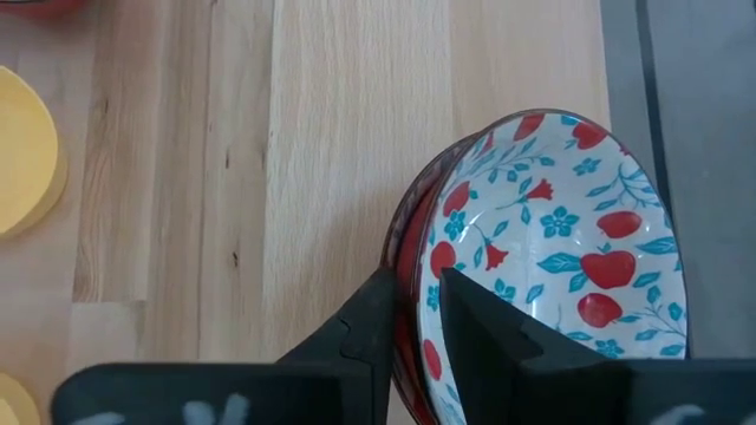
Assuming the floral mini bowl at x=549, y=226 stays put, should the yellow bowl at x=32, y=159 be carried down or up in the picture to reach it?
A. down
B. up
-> A
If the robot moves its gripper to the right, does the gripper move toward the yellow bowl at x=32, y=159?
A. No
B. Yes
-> A
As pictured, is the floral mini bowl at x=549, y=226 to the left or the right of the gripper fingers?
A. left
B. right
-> B
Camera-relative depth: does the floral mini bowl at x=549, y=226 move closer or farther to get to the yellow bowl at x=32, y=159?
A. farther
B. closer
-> A
